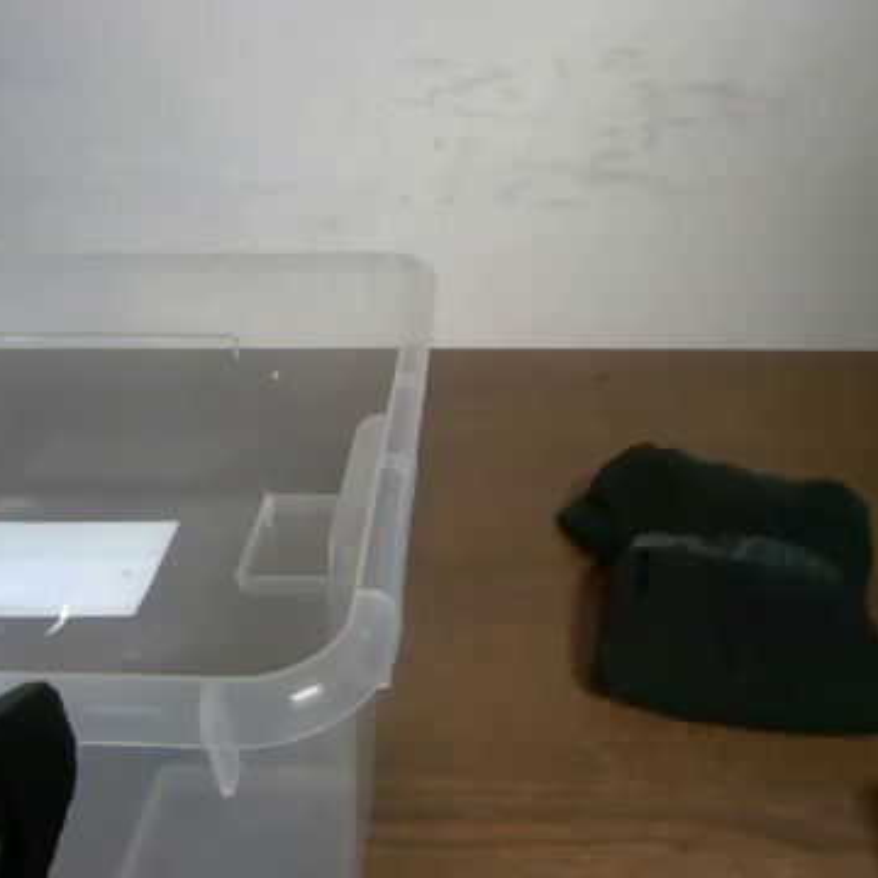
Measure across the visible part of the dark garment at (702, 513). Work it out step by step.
True size ≈ 13.7 cm
Edges: (581, 497), (869, 536)
Apparent size = sqrt((869 - 581)^2 + (536 - 497)^2) = 291 px
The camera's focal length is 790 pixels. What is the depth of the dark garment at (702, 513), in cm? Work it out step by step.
Depth = focal length * true size / apparent size = 790 * 13.7 / 291 = 37.2 cm
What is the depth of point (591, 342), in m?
0.636
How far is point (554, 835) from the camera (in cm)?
26.5
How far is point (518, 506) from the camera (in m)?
0.438
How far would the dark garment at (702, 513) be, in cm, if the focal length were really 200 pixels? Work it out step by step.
Depth = focal length * true size / apparent size = 200 * 13.7 / 291 = 9.4 cm
